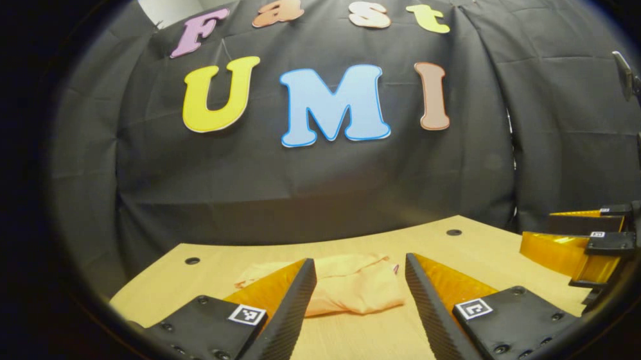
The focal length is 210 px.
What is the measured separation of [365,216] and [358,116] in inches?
17.28

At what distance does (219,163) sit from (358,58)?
759 millimetres

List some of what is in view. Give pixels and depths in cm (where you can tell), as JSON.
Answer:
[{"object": "wooden table", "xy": [363, 350]}, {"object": "peach-orange shirt", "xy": [356, 286], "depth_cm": 37.3}, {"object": "black cloth wall", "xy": [331, 190], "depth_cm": 75.2}]

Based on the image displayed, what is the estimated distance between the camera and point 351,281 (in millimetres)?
393

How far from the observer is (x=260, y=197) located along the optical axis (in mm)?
747

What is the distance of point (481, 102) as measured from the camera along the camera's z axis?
2.186 ft

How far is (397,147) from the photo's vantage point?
74.0cm

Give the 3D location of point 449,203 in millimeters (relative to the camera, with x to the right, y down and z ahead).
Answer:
(549, 123, 758)

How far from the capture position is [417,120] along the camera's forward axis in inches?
28.52

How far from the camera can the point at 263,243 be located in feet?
2.49

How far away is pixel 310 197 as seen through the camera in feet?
2.46

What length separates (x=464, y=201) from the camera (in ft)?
2.44

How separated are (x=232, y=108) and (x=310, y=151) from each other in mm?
395

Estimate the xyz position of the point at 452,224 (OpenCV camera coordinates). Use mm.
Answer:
(537, 224, 708)

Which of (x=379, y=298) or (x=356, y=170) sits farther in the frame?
(x=356, y=170)

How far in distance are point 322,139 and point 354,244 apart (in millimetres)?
446

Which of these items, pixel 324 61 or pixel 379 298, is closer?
pixel 379 298

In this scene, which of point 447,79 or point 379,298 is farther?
point 447,79
